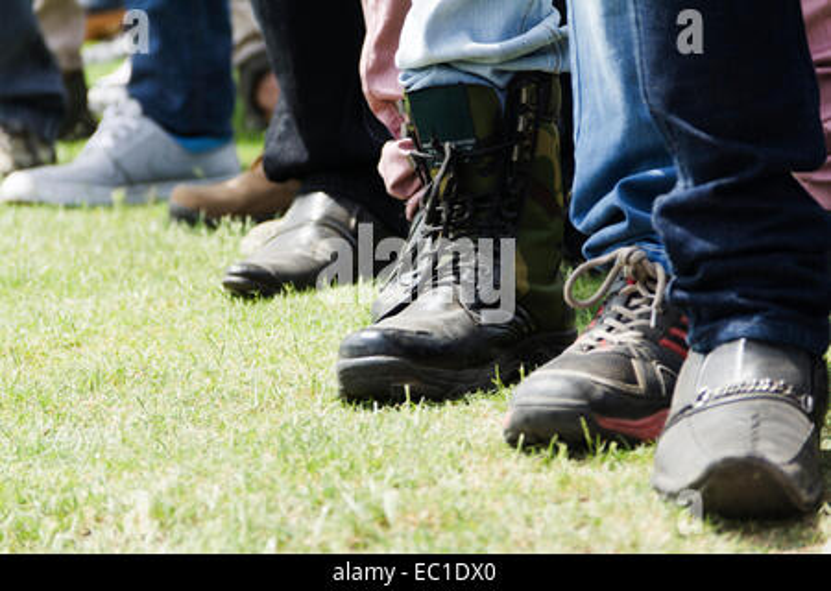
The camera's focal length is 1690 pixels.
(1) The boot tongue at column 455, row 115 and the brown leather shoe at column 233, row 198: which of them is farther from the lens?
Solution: The brown leather shoe
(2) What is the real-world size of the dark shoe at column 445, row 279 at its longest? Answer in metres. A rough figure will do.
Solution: Roughly 0.3m
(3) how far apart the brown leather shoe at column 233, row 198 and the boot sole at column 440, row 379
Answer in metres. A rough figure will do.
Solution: Roughly 0.9m
